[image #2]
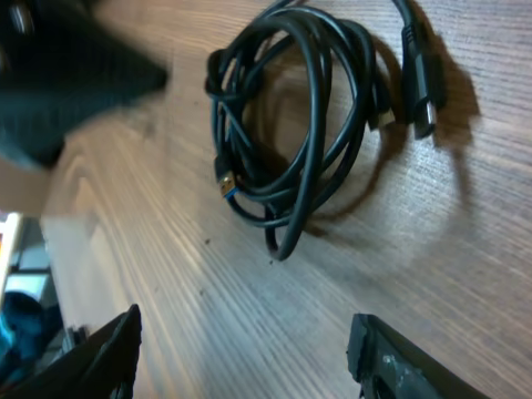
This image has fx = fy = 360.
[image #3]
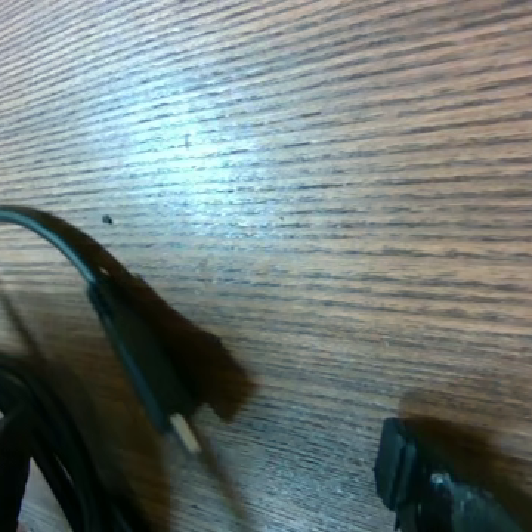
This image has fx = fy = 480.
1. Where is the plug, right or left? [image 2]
right
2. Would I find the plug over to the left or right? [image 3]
left
